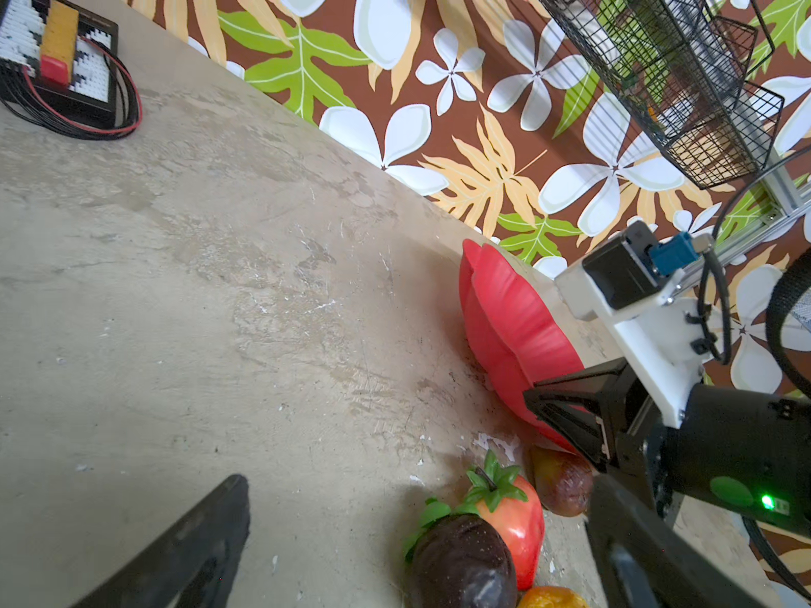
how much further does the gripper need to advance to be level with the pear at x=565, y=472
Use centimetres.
14.1

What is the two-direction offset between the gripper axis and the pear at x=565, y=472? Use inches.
5.1 to the right, 6.6 down

